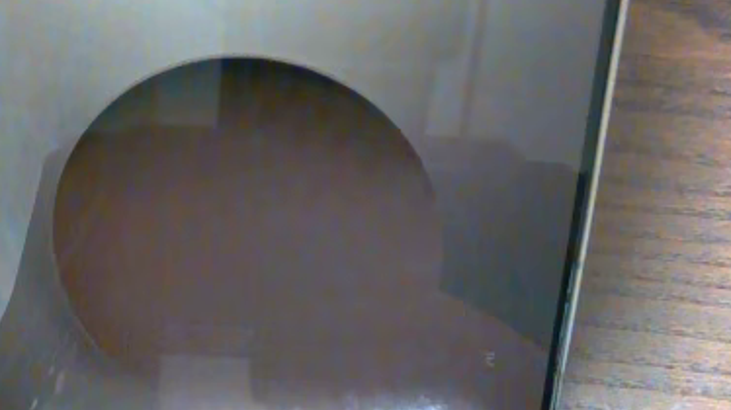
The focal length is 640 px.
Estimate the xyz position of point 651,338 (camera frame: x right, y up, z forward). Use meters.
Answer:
(0.040, -0.019, 0.094)

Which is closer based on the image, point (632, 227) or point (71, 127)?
point (71, 127)

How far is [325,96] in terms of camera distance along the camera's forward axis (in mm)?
69

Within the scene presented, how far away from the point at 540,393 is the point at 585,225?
23mm

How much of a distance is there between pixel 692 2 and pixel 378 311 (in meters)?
0.051

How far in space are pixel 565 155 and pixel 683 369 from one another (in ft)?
0.140

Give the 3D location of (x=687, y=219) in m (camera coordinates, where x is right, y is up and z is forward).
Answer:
(0.041, -0.002, 0.089)

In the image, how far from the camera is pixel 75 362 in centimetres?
7.5

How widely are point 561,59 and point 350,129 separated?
0.93 inches

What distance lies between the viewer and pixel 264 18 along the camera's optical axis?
6.6cm

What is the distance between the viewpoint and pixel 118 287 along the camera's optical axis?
0.073 meters

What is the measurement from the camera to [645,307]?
92 mm

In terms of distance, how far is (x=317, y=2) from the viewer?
6.6 cm

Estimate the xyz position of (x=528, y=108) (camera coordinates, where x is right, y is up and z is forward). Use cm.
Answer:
(1.7, 1.1, 7.3)

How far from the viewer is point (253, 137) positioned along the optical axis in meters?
0.069

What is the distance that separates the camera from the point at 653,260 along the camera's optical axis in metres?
0.090

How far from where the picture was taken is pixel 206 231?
0.072m

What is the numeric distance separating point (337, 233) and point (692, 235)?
0.159ft
